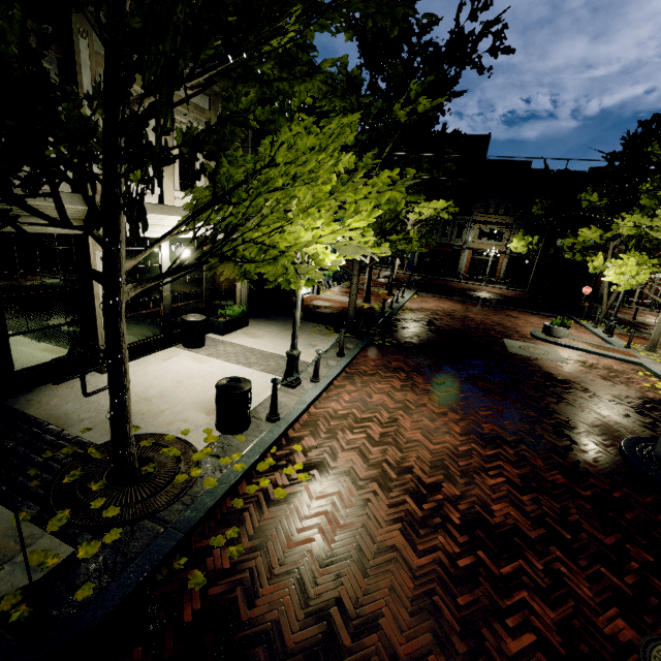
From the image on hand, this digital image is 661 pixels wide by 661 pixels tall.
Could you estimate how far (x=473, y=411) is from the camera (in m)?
7.91

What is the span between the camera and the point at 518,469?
19.7 ft

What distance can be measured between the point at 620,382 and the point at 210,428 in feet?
41.9

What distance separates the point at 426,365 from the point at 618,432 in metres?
4.78

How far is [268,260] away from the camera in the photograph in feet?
10.8

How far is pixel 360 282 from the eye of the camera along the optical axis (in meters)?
25.1

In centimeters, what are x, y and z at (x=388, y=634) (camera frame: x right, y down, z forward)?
(58, 304, 330)

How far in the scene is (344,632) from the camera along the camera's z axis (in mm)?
3275

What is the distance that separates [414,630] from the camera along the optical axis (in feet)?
11.0

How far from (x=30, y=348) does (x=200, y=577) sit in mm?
5678

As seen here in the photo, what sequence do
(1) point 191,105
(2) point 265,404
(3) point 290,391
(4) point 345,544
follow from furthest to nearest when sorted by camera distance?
(1) point 191,105 > (3) point 290,391 > (2) point 265,404 > (4) point 345,544

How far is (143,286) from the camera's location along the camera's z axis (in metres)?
3.92

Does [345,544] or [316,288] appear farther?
[316,288]

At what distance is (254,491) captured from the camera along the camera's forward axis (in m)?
4.84

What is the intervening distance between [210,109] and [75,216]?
15.0ft

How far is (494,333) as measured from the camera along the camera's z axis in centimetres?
1538

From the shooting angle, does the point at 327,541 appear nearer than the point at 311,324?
Yes

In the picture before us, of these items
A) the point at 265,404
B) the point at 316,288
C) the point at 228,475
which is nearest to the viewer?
the point at 228,475

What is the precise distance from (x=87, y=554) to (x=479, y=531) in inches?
190

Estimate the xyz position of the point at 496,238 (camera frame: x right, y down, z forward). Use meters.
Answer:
(13.71, -7.65, 27.34)

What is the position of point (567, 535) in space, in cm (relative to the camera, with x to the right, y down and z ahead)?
(338, 292, 471)

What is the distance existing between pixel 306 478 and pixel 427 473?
208cm

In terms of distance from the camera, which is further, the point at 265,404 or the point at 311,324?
the point at 311,324
